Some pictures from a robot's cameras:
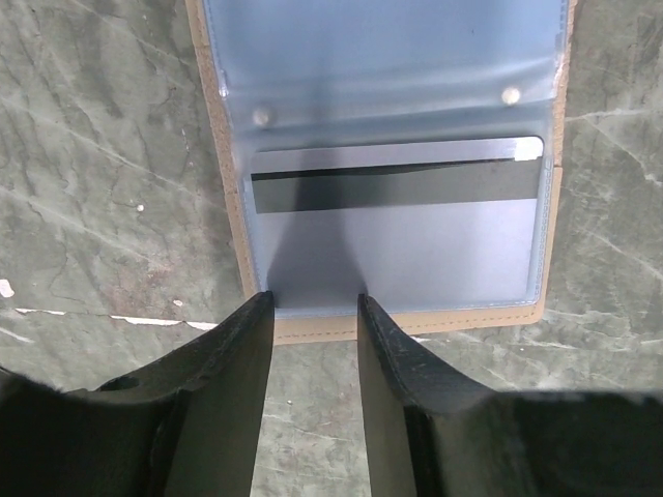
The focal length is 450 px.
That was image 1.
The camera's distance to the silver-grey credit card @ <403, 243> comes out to 14.4 cm.
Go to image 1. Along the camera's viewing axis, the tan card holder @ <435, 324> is 16.3 cm out.
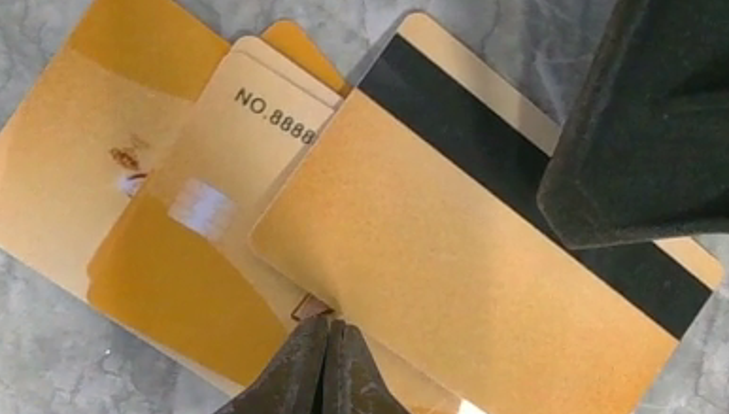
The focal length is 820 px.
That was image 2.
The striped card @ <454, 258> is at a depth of 15.9 cm.
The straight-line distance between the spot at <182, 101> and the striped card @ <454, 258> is 5.9 cm.
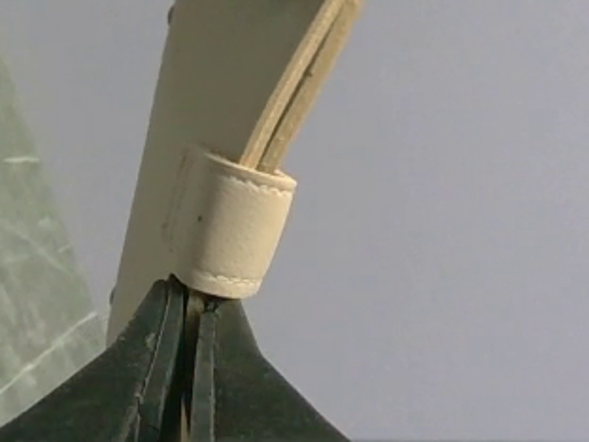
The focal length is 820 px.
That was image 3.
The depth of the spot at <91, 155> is 67.8 cm.
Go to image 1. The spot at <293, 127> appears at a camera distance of 13.1 cm.
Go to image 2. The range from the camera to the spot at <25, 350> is 15.1 cm.
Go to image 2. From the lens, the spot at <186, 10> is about 14.6 cm away.
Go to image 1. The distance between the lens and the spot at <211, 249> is 15.3 cm.
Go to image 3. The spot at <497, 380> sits 74.7 cm from the camera.
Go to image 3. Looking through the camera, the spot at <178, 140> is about 14.5 cm away.
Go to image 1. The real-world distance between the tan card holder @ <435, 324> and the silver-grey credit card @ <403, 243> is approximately 3.8 cm.
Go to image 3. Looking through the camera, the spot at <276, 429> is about 8.2 cm away.
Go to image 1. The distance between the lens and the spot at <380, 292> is 15.1 cm.
